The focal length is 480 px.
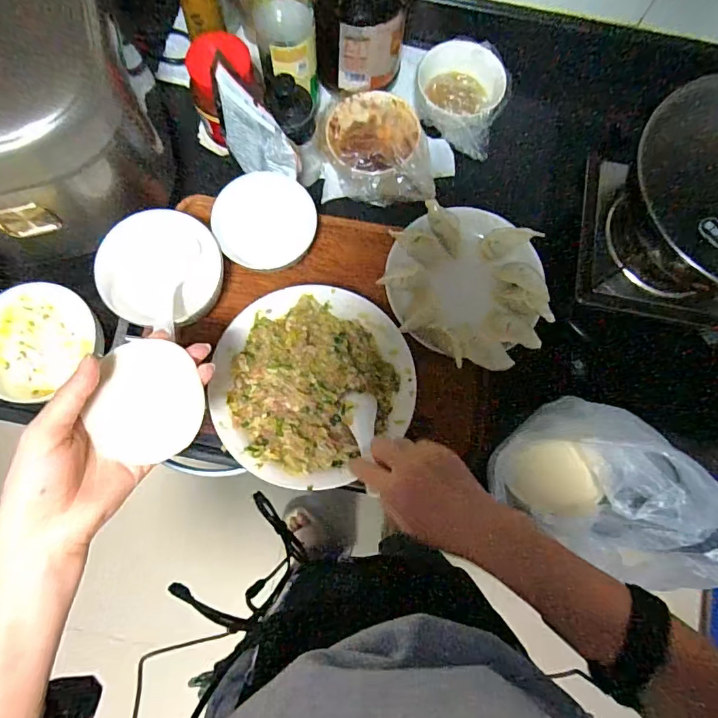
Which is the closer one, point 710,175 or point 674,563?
point 674,563

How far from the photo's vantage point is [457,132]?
61.8 cm

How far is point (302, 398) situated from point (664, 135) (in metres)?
0.548

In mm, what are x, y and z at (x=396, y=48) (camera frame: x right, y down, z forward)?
(46, -385, 594)

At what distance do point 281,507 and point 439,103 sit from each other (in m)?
1.131

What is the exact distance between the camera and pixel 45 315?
1.805ft

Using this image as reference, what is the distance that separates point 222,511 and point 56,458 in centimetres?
123.9

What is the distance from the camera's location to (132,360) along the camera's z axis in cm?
33.7

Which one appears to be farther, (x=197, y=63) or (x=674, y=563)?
(x=197, y=63)

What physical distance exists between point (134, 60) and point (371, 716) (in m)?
0.715

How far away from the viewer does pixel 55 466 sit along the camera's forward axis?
28.6 centimetres

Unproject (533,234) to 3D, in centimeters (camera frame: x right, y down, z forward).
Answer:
(19.8, -14.1, 54.5)

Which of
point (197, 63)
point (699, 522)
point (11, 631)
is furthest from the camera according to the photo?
point (197, 63)

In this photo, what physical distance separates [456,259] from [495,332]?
0.321 ft

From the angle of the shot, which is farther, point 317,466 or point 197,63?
point 197,63

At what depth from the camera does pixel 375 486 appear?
0.403 meters

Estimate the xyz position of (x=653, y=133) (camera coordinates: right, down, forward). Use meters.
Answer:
(0.367, -0.281, 0.599)

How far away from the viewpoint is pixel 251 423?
1.598 feet

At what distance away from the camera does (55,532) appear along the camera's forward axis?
28.4 centimetres

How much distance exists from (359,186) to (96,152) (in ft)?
0.886

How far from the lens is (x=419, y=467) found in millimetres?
384

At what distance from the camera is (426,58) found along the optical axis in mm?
618

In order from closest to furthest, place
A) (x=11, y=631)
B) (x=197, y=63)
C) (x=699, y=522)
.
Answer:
(x=11, y=631) → (x=699, y=522) → (x=197, y=63)
